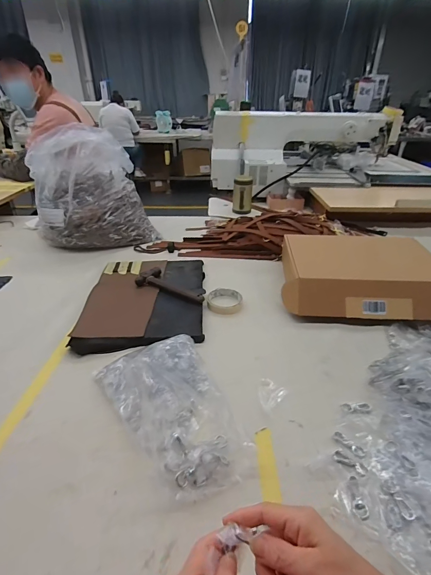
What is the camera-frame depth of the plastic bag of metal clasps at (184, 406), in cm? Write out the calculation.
Edge pixels: (136, 350), (218, 490)
Actual size across the view ≈ 24.8 cm
Size in the image = √((218 − 136)² + (490 − 350)²) = 162 px
Focal length ≈ 320 px
Distance from the camera = focal length × actual size ÷ size in the image = 320 × 24.8 ÷ 162 = 49.0 cm
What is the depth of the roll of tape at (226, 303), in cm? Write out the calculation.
Edge pixels: (206, 301), (242, 301)
Actual size across the view ≈ 8.8 cm
Size in the image = 242 − 206 = 36 px
Distance from the camera = focal length × actual size ÷ size in the image = 320 × 8.8 ÷ 36 = 78.2 cm
